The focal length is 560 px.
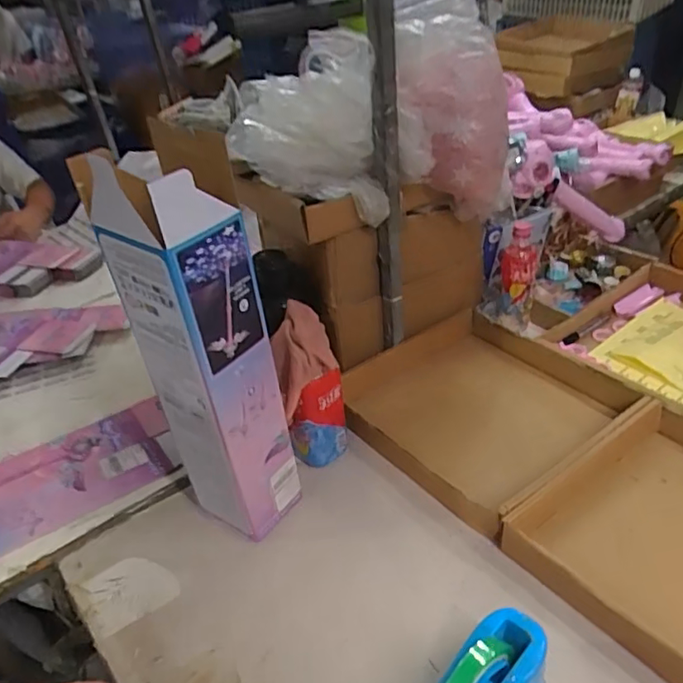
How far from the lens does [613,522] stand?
2.235 ft

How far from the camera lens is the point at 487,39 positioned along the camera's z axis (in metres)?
0.857

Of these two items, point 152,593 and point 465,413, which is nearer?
point 152,593

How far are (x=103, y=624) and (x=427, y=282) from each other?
2.395ft

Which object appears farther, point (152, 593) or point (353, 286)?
point (353, 286)

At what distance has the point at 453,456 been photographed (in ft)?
3.008

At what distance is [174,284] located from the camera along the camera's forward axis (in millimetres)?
532

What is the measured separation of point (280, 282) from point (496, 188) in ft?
1.254

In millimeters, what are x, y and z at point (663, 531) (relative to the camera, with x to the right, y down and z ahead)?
(412, 242, 660)

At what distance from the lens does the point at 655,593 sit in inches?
23.68

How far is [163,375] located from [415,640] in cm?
41.2

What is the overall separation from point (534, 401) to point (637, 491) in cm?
24.2

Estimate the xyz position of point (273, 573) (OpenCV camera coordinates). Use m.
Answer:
(-0.089, 0.304, 0.703)

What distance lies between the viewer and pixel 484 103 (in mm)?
832

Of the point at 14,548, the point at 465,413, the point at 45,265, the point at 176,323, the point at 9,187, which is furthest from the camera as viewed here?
the point at 9,187

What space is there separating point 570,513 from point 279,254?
58.0 centimetres

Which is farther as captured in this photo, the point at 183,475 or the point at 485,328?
the point at 485,328

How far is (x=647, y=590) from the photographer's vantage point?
0.606 metres

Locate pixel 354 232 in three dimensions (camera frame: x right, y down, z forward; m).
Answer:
(0.023, -0.156, 0.889)

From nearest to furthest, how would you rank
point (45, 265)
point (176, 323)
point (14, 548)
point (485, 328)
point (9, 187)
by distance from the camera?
point (176, 323)
point (14, 548)
point (485, 328)
point (45, 265)
point (9, 187)

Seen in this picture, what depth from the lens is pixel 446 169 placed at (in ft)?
2.817

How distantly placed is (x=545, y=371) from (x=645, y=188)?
0.835 meters

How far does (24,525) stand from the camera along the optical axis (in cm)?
79.8
